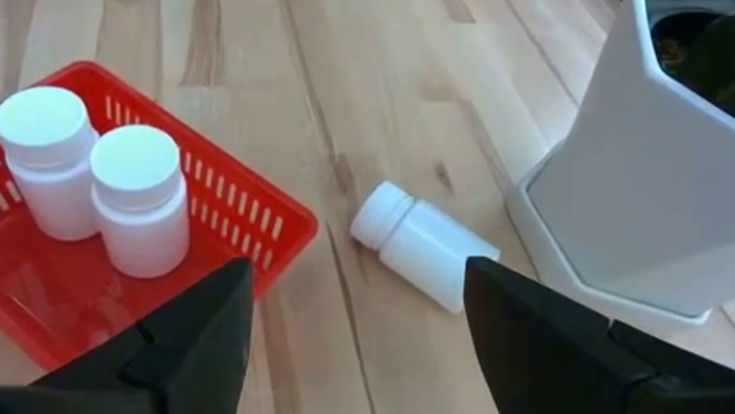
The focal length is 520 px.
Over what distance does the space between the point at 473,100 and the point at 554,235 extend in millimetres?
137

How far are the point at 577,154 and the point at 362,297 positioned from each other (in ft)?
0.420

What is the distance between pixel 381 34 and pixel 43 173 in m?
0.284

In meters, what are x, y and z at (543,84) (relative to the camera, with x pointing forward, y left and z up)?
(0.424, -0.140, 0.098)

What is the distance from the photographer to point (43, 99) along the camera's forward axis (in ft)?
0.683

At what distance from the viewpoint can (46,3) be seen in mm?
346

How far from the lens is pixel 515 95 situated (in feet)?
1.330

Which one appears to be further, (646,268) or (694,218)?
(646,268)

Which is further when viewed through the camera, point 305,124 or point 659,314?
point 305,124

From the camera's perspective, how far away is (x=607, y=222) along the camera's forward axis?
259 mm

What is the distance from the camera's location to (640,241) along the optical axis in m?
0.248

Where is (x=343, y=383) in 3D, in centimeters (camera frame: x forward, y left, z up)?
(24.4, 1.2, -8.3)

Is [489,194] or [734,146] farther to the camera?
[489,194]

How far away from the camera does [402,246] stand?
0.262m

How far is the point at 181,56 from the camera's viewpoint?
347 mm

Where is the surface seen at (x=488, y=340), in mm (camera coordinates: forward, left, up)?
(98, -22, -24)

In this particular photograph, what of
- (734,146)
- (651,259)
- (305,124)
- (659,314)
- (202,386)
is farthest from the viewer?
(305,124)

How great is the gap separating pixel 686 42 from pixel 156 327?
0.917 feet

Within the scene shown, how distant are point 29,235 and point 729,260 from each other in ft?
1.057

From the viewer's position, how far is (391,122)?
0.357 m

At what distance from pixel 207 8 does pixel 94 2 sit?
0.266ft

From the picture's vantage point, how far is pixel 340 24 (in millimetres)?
409

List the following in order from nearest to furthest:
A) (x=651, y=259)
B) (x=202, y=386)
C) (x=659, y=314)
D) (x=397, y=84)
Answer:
(x=202, y=386), (x=651, y=259), (x=659, y=314), (x=397, y=84)
